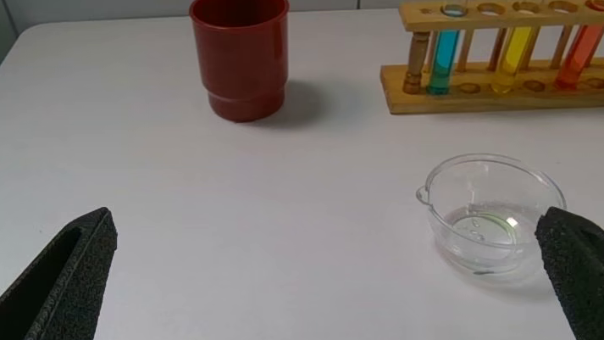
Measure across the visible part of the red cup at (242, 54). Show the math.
Real size ≈ 7.3 cm
Endpoints: (197, 54), (286, 54)
Apparent size = 286 - 197 = 89 px
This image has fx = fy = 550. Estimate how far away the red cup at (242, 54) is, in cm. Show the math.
Distance from the camera = focal length * real size / apparent size = 550 * 7.3 / 89 = 45.1 cm
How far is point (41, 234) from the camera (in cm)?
39.6
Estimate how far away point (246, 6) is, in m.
0.482
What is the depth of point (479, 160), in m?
0.405
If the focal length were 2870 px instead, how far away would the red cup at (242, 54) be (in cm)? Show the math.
Distance from the camera = focal length * real size / apparent size = 2870 * 7.3 / 89 = 235.4 cm
